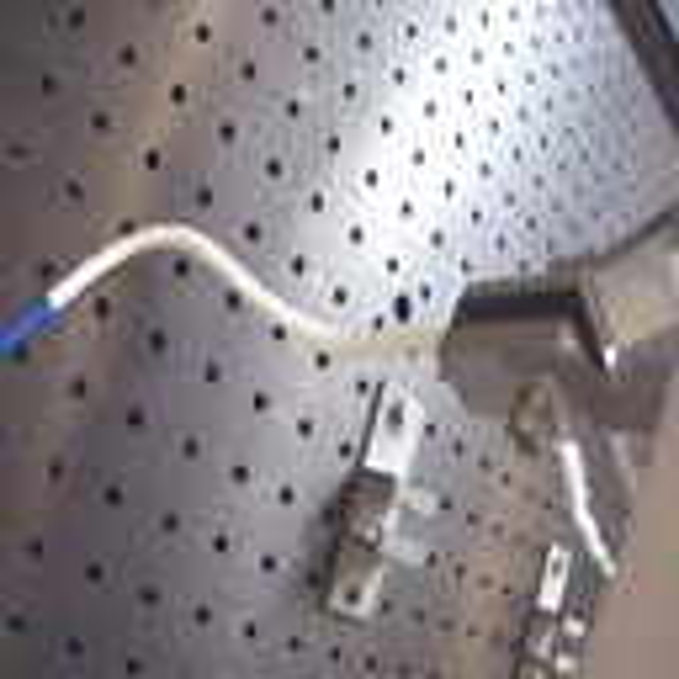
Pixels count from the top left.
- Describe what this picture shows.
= A pale cable with a blue end section runs over a metal board dotted with holes, near metal brackets and a grey gripper-like device at the right.
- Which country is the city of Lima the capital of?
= Lima is the capital of Peru.
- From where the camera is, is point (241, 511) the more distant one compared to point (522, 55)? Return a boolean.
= False
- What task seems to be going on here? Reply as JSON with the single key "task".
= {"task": "handling or routing a cable"}
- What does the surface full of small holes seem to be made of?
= Shiny grey metal
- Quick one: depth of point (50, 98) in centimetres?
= 18.6
